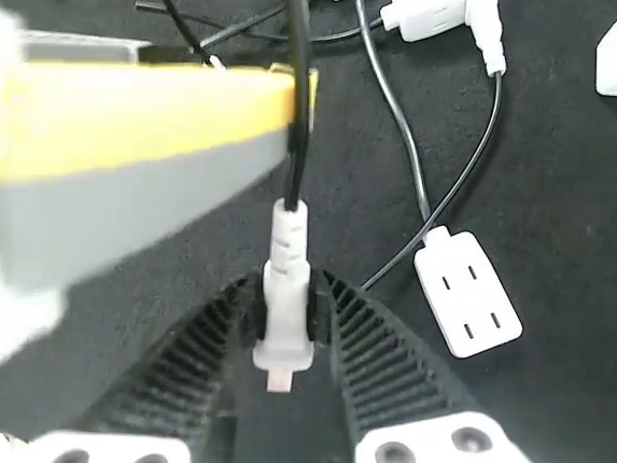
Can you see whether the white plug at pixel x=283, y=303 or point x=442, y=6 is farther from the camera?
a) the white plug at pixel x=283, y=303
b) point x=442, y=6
b
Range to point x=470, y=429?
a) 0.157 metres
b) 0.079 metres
b
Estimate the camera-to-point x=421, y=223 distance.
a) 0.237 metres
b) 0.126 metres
a
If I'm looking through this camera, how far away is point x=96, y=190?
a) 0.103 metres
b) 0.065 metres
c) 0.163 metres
b
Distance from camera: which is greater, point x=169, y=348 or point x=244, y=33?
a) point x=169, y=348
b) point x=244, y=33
b
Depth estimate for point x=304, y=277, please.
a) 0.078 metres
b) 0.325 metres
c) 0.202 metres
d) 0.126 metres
d
